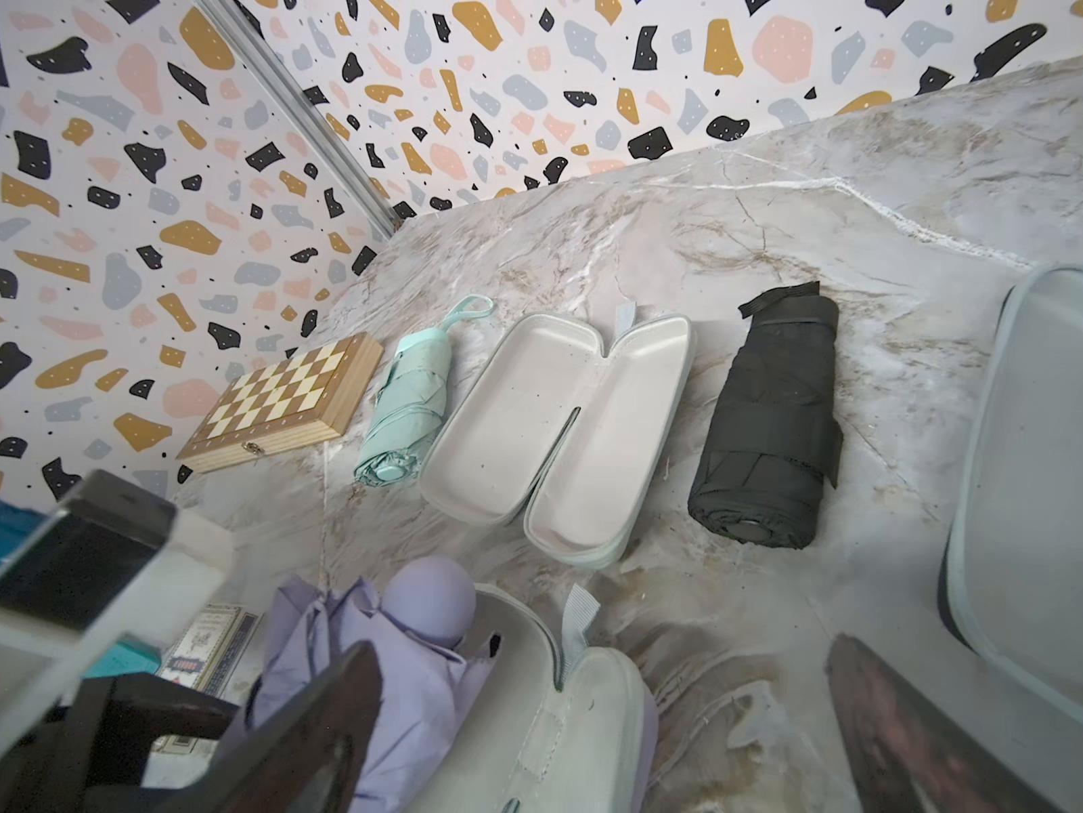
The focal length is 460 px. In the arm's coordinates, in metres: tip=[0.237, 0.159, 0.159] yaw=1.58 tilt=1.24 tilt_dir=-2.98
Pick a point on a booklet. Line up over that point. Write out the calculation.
Booklet: at (209, 648)
Spot straight below the gripper: (746, 764)
Error right in the image ≈ -0.378 m
Error up in the image ≈ 0.076 m
Image right, in the arm's axes = (cos(yaw), sin(yaw)) = (cos(1.58), sin(1.58)) = (-0.009, 1.000)
Image up, in the arm's axes = (-sin(yaw), cos(yaw)) = (-1.000, -0.009)
Move = error right × image right + error up × image up = -0.378 × (-0.009, 1.000) + 0.076 × (-1.000, -0.009) = (-0.073, -0.379) m
Target = tip + move = (0.237, 0.159) + (-0.073, -0.379) = (0.164, -0.220) m
Length of the move = √((-0.073)² + (-0.379)²) = 0.386 m
Already lined up (within 0.02 m)? 0.386 ≥ 0.02, so no
